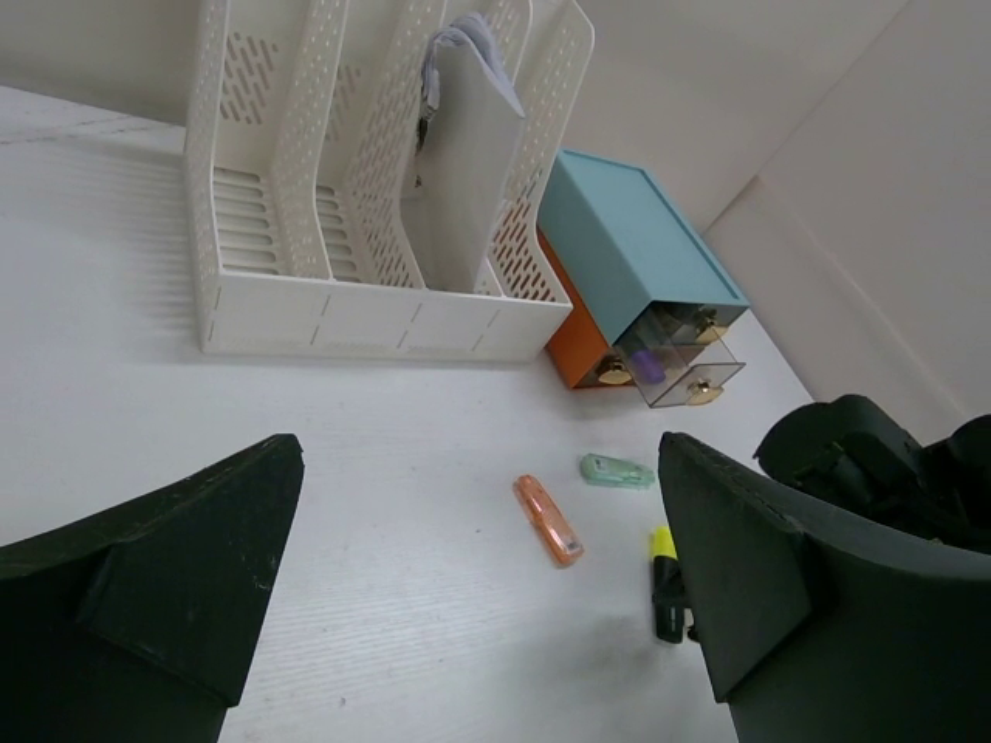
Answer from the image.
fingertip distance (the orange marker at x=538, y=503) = 389 millimeters
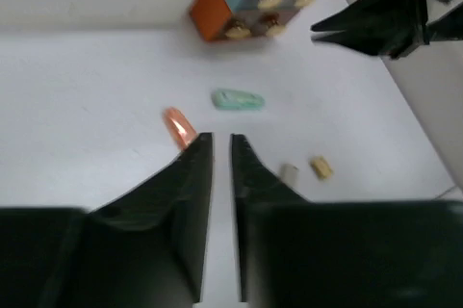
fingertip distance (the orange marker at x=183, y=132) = 320 millimeters
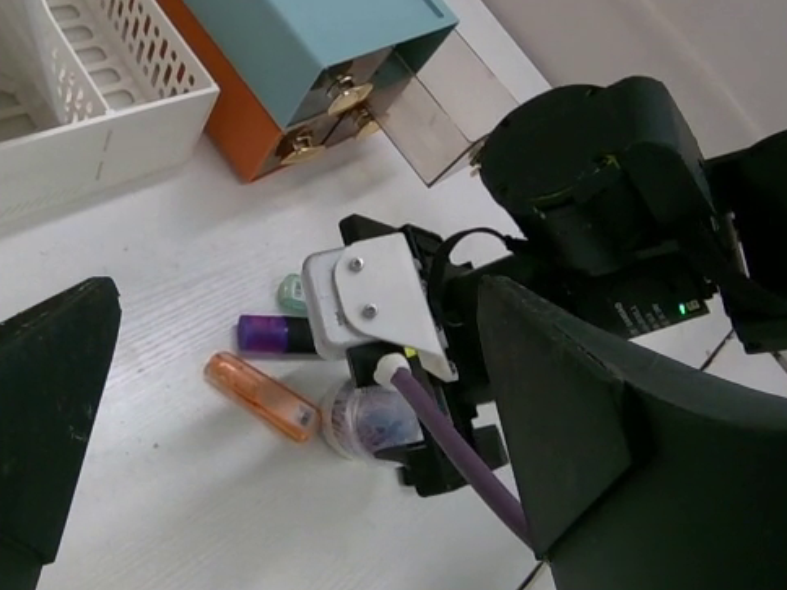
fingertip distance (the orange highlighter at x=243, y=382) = 294 millimeters
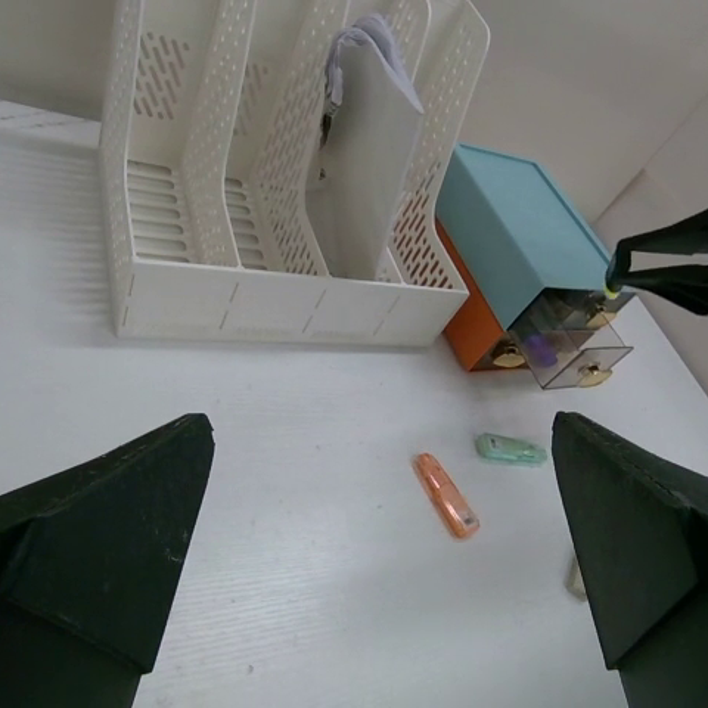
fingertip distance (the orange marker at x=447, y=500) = 385 millimeters
